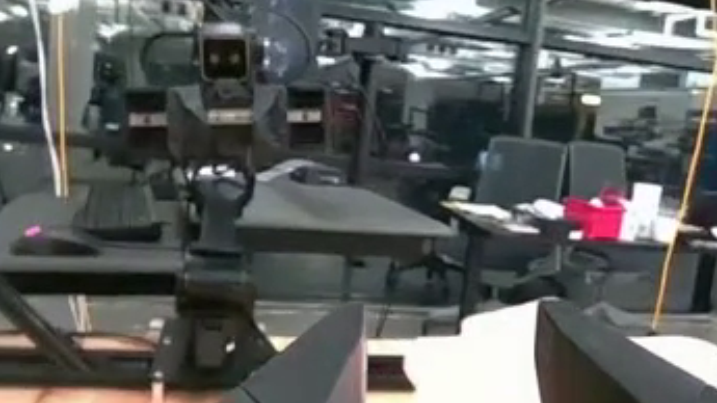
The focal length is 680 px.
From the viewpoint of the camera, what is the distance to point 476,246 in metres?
2.968

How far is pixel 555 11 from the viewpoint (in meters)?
4.224

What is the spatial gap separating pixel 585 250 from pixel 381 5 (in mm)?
2029

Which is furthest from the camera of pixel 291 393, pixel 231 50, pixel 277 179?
pixel 277 179

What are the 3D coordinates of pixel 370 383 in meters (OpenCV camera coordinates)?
(0.017, 0.227, 0.833)

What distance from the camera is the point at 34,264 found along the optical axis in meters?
1.024

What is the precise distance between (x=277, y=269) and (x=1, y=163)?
1553 millimetres

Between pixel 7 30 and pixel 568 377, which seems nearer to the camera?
pixel 568 377

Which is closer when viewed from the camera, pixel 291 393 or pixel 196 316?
pixel 291 393

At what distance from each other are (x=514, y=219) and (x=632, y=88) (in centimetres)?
203.9

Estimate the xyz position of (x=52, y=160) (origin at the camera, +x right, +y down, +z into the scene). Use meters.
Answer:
(-1.608, -0.211, 3.646)

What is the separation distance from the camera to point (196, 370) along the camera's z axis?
0.780 m

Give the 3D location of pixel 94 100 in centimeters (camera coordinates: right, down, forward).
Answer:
(-139.0, -53.1, 364.9)

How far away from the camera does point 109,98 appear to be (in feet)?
12.014

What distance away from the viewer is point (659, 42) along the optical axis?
14.390 ft

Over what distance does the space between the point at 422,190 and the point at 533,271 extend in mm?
845

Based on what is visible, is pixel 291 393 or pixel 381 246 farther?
pixel 381 246

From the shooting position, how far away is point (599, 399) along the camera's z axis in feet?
0.257

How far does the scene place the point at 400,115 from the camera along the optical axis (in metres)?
4.131

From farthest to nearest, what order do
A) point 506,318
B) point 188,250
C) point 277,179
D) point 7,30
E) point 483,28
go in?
point 483,28
point 7,30
point 277,179
point 188,250
point 506,318

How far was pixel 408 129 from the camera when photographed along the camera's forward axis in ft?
13.616

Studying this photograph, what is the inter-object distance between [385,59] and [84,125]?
1732mm

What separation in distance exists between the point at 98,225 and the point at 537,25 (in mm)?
3576
